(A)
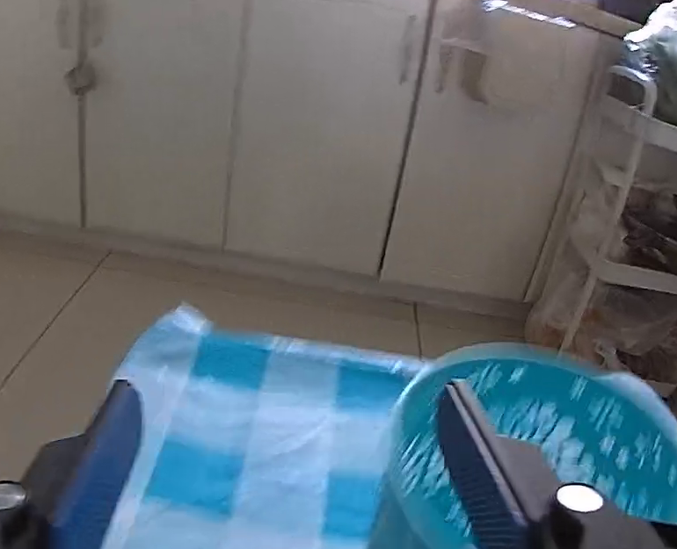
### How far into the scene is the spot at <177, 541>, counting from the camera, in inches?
10.9

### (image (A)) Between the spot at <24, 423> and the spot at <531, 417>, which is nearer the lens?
spot at <531, 417>

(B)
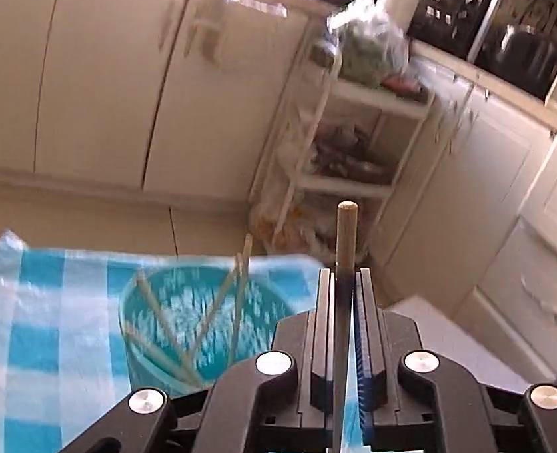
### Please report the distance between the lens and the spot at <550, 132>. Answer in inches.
30.0

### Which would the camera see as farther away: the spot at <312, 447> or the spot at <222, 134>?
spot at <222, 134>

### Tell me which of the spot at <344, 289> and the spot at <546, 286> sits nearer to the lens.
spot at <344, 289>

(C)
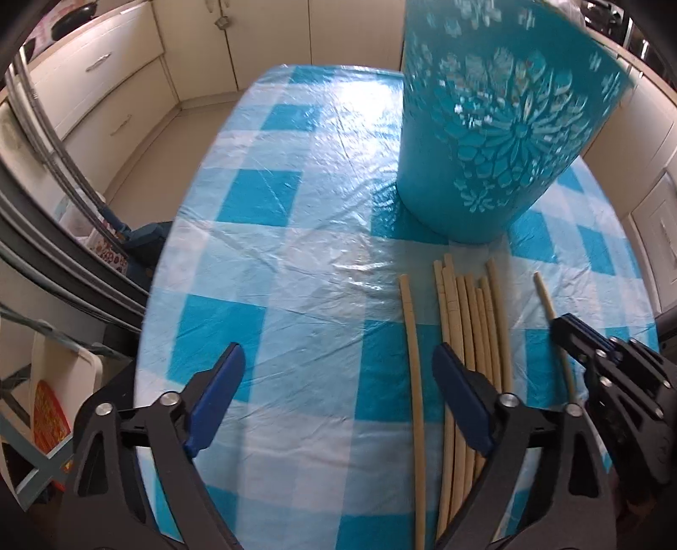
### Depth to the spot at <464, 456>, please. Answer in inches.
4.0

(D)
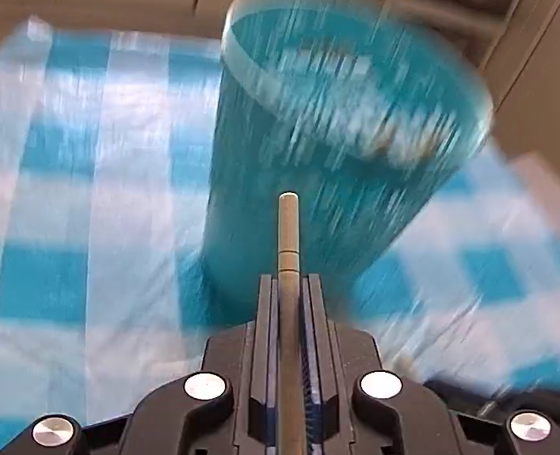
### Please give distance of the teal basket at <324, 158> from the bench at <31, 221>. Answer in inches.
8.1

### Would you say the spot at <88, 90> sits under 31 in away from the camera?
yes

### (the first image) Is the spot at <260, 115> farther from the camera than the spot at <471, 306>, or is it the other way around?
spot at <471, 306>

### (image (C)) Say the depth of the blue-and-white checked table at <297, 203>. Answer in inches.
7.1

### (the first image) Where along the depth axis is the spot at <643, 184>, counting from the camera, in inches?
40.6

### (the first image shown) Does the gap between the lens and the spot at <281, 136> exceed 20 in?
yes

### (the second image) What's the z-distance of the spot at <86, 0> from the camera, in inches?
35.1

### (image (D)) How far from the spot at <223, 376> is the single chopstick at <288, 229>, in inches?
2.4

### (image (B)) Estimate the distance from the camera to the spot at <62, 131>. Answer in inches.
42.8

